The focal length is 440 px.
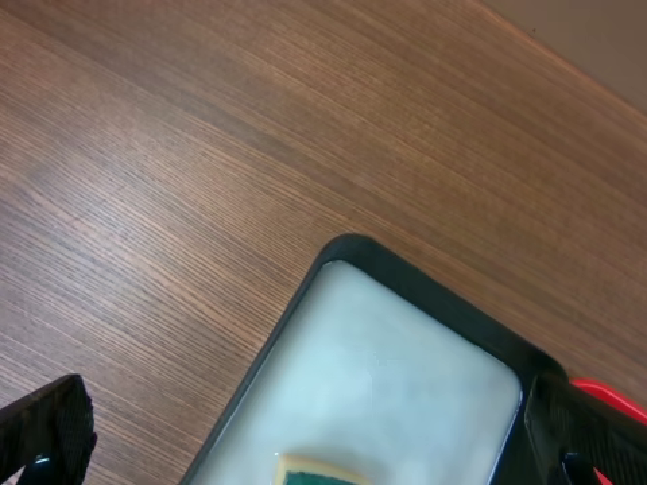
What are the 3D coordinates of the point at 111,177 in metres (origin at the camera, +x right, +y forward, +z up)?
(-0.144, 0.291, 0.044)

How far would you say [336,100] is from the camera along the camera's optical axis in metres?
0.349

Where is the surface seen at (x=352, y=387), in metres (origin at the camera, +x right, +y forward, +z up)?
(0.019, 0.286, -0.095)

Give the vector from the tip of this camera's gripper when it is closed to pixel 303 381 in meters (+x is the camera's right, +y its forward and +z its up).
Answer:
(-0.009, 0.185, -0.055)

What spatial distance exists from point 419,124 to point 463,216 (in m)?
0.083

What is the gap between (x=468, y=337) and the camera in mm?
309

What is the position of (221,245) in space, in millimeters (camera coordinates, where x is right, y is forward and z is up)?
(-69, 295, -2)

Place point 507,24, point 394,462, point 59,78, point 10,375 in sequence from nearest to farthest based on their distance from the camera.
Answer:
point 10,375, point 394,462, point 59,78, point 507,24

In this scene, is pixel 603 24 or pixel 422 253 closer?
pixel 422 253

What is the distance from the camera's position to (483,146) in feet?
1.211

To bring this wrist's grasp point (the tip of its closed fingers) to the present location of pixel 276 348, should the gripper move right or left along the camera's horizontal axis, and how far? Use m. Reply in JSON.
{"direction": "left", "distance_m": 0.026}

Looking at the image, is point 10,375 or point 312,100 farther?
point 312,100

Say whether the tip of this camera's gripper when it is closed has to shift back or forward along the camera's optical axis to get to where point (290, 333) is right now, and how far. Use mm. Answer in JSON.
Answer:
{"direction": "forward", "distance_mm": 191}

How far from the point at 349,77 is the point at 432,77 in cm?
7.4

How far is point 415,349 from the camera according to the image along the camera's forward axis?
0.303 m

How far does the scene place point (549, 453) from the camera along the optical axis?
0.290 feet

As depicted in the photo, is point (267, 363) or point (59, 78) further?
point (59, 78)

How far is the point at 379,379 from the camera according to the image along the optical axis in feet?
0.956

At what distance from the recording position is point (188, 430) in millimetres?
259

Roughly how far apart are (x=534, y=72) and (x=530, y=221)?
150 mm

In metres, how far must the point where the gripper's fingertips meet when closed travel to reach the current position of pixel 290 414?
0.193

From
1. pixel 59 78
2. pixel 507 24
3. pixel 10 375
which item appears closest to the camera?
pixel 10 375

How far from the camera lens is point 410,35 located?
1.265 feet

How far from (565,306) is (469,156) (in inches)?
5.50

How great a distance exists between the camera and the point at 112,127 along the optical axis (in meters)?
0.301

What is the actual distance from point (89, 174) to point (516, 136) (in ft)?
1.113

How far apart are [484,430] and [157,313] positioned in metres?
0.231
